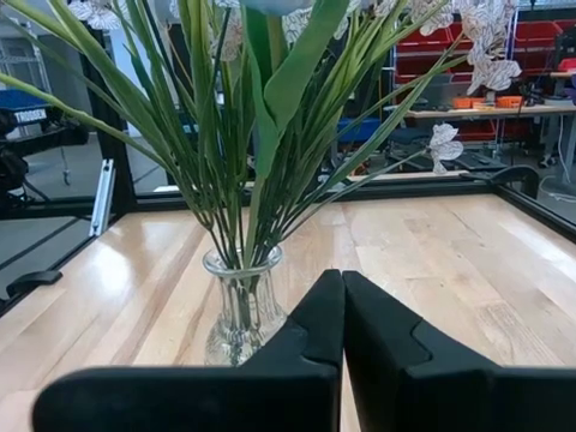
[request] Compute the depth of the point at (107, 179) in camera coordinates.
[A] 0.351 m
[B] 0.718 m
[C] 1.467 m
[reply] B
[request] I'm wondering how far the point at (454, 262) is from the point at (396, 179).
[A] 0.244 m
[B] 0.348 m
[reply] B
[request] What distance is the point at (454, 262) from the camera at?
[A] 0.809 m
[B] 0.490 m
[C] 1.334 m
[reply] B
[request] How far is the point at (343, 300) from me, looking through this camera?
[A] 0.083 m
[B] 0.041 m
[reply] A
